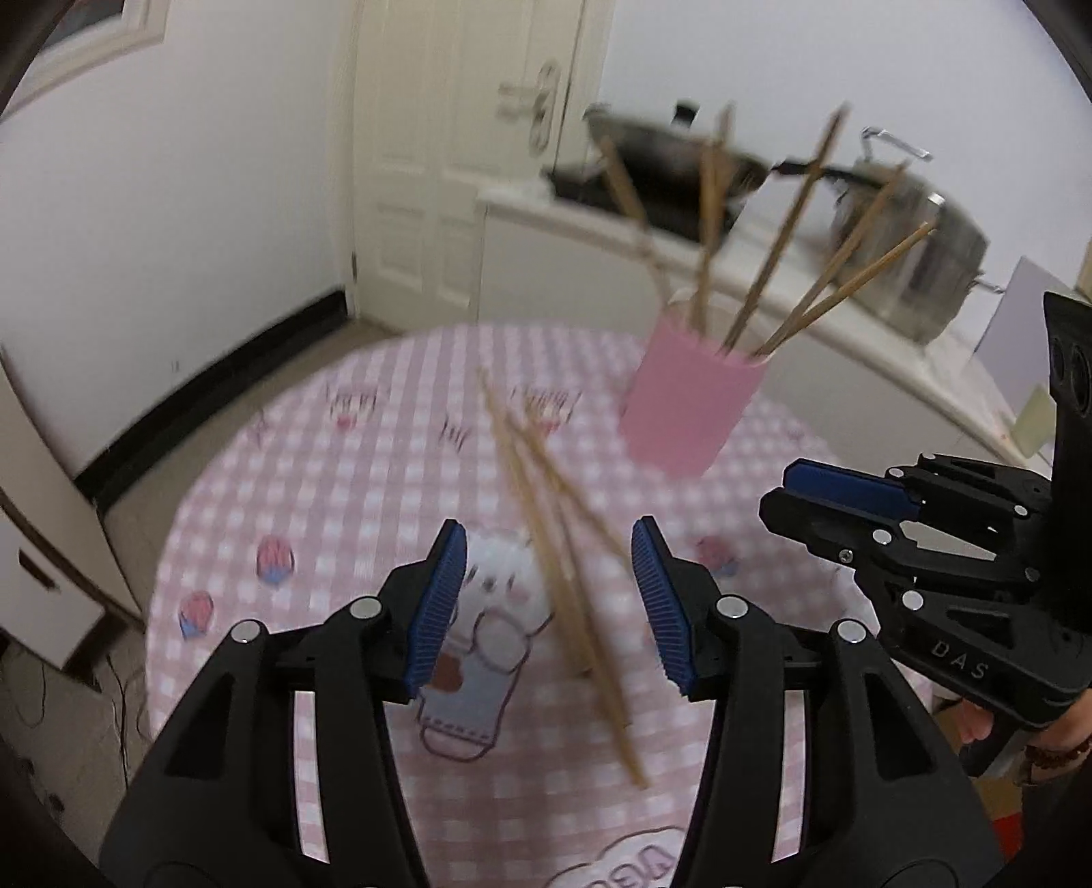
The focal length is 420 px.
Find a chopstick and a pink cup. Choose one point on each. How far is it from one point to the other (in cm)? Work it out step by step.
Chopstick: at (741, 315), depth ~ 20.4 cm
Pink cup: at (688, 396), depth ~ 25.1 cm
Offset across the image ~ 4.4 cm
Depth offset = 25.1 - 20.4 = 4.7 cm
Distance = sqrt(offset across the image**2 + depth offset**2) = sqrt(4.4**2 + 4.7**2) = 6.4 cm
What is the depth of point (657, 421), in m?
0.277
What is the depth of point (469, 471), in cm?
27.4
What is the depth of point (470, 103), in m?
0.897
